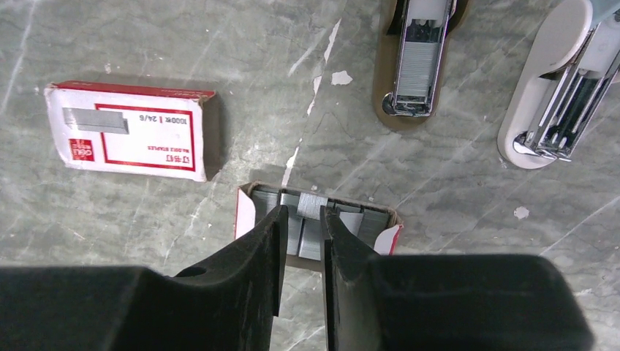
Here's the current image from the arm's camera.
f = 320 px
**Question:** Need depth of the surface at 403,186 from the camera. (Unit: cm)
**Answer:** 15.6 cm

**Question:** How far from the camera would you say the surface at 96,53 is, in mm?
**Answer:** 141 mm

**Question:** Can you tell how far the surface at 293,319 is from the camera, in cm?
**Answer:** 19.1 cm

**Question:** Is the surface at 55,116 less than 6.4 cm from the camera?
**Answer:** nope

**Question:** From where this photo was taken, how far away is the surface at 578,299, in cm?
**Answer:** 17.5 cm

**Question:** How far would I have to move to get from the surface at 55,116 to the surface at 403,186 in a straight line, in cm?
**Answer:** 16.0 cm

